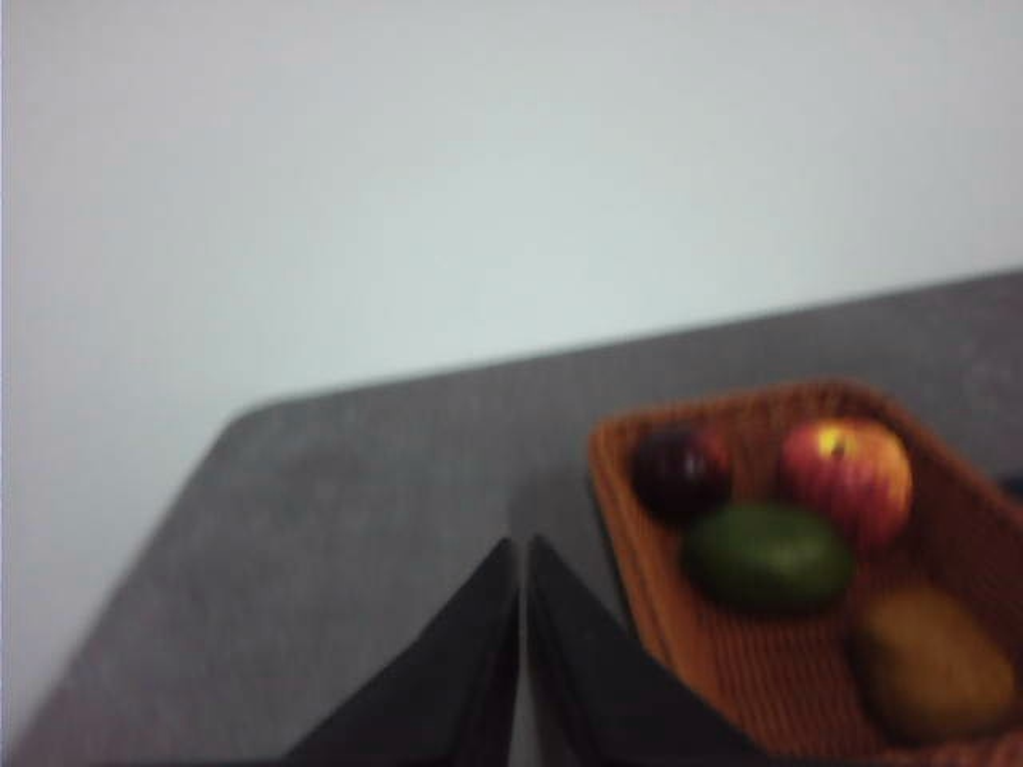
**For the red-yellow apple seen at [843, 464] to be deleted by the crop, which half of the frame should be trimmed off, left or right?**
Right.

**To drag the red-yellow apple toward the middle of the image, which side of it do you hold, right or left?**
Left.

